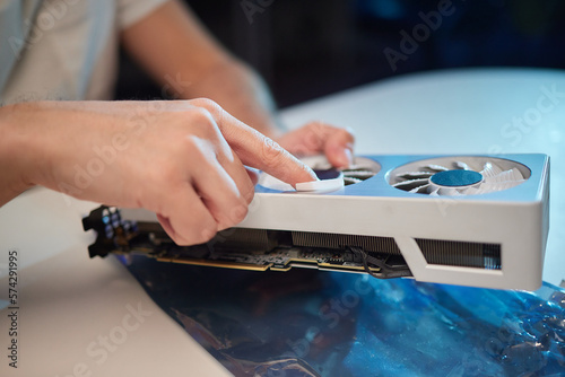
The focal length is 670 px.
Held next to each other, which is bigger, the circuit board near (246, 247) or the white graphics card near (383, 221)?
The white graphics card

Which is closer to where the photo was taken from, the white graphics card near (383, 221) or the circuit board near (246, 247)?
The white graphics card

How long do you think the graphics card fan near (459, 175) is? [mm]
85 mm

